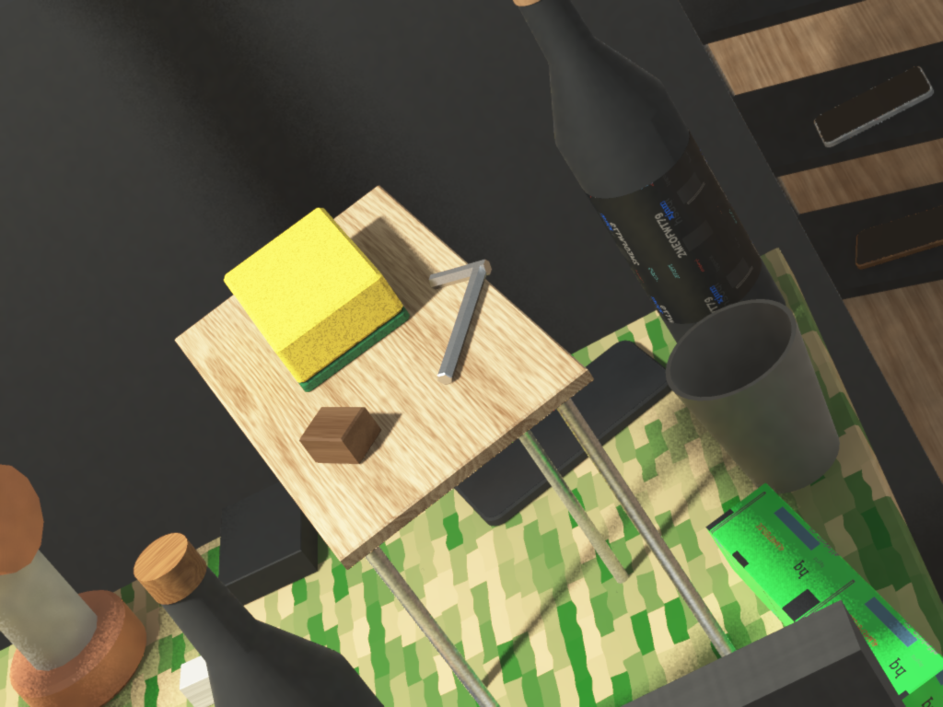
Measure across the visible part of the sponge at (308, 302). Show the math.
Real size ~ 6.3 cm
Edge pixels: (264, 335), (368, 259)
Size in the image = sqrt((368 - 264)**2 + (335 - 259)**2) = 129 px
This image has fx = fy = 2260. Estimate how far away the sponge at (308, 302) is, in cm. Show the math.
Distance = focal length * real size / size in the image = 2260 * 6.3 / 129 = 110.4 cm
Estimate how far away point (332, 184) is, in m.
1.850
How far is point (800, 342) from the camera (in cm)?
130.9
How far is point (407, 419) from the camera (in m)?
1.051
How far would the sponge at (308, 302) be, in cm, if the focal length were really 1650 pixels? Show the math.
Distance = focal length * real size / size in the image = 1650 * 6.3 / 129 = 80.6 cm
